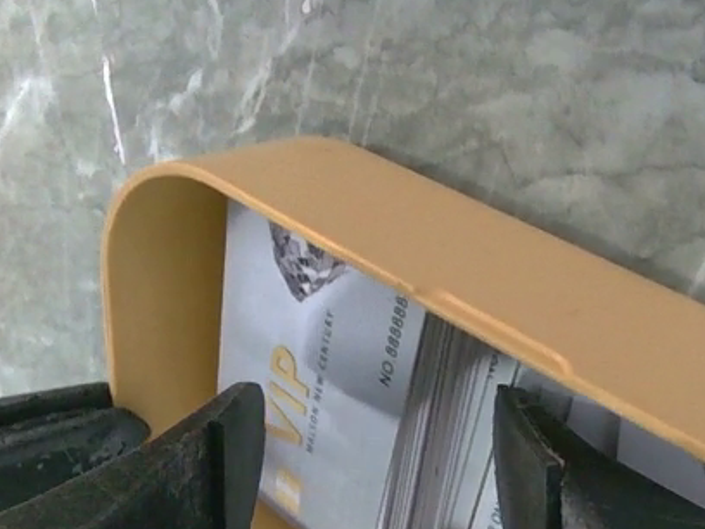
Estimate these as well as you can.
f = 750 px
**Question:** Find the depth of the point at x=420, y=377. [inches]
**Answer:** 5.6 inches

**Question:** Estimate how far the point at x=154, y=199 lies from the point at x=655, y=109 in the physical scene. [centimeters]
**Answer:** 9.7 centimeters

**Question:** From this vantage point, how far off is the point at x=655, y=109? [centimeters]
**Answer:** 12.0 centimeters

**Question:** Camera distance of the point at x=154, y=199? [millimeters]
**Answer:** 157 millimeters

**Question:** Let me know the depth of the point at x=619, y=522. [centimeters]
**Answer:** 7.4 centimeters

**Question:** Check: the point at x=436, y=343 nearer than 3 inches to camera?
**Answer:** No

